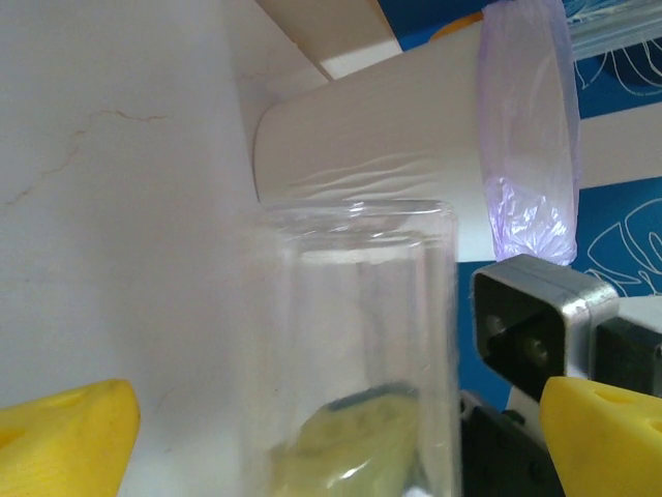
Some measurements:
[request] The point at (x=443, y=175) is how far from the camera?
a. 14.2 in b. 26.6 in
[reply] a
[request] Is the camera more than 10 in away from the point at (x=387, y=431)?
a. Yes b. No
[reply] b
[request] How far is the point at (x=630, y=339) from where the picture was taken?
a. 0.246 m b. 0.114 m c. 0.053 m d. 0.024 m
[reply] b
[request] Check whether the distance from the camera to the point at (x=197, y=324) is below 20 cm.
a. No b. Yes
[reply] a
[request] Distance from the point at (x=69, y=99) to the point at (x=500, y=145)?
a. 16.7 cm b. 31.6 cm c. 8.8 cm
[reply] b
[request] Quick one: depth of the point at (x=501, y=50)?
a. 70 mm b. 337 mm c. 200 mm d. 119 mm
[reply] b
